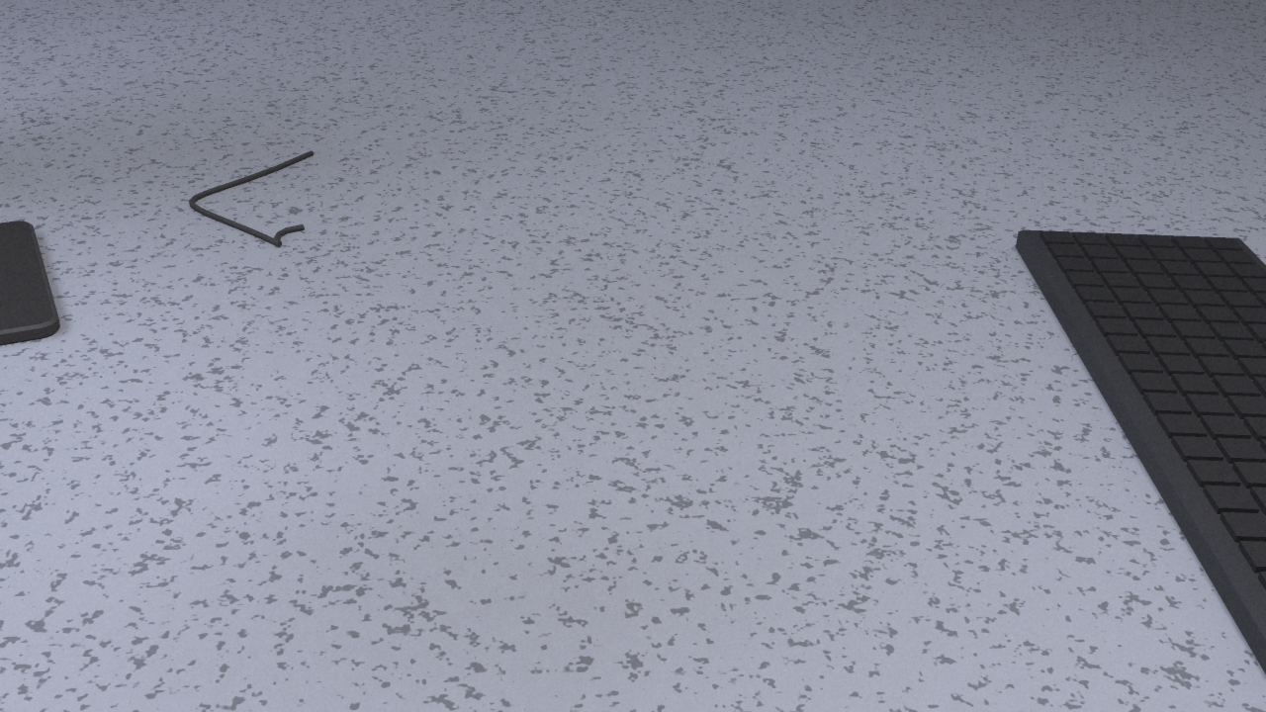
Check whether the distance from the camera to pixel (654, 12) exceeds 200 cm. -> No
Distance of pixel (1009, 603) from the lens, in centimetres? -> 49.6
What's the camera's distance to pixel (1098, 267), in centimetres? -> 73.1
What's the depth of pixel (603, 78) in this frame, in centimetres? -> 107.7
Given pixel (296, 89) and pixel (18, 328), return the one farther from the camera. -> pixel (296, 89)
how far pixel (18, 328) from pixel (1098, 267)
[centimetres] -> 55.6
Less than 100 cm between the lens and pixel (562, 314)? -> Yes
